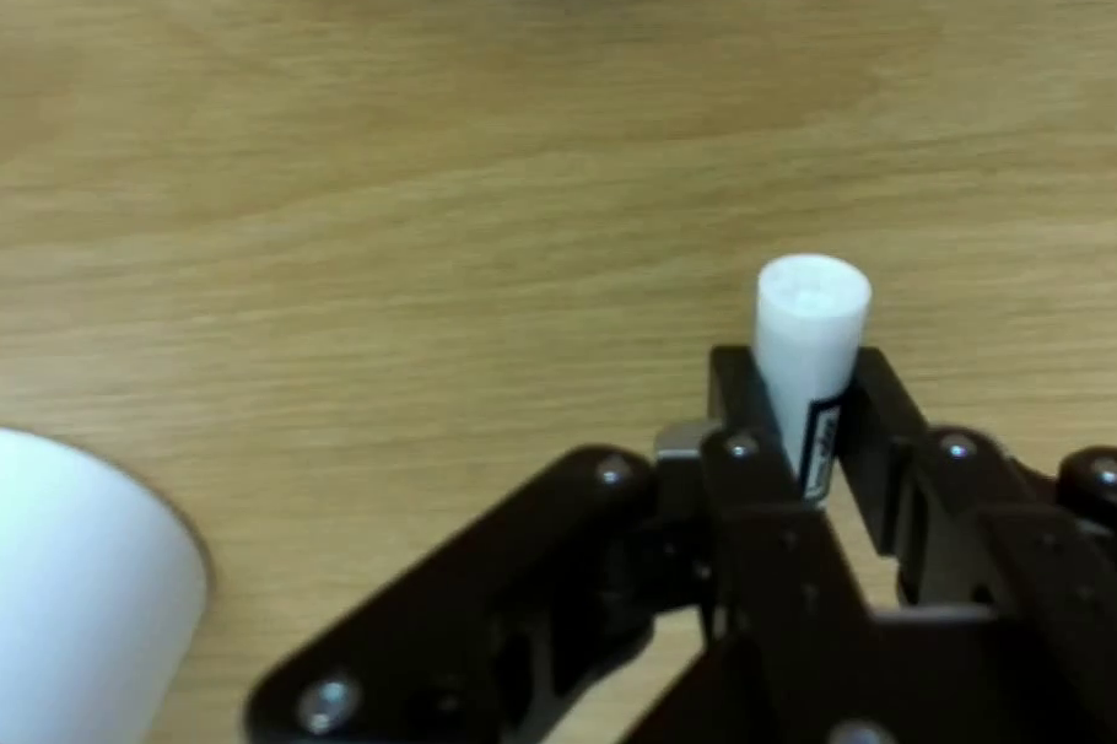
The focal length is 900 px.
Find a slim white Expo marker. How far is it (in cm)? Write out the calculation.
Position in the image: (811, 311)
Edges: (756, 364), (847, 384)
Apparent size = √((847 - 756)² + (384 - 364)²) = 93 px
Real size ≈ 1.6 cm
Depth = focal length × real size / apparent size = 900 × 1.6 / 93 = 15.5 cm
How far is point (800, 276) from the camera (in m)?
0.154
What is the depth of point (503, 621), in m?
0.094
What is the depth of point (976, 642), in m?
0.092
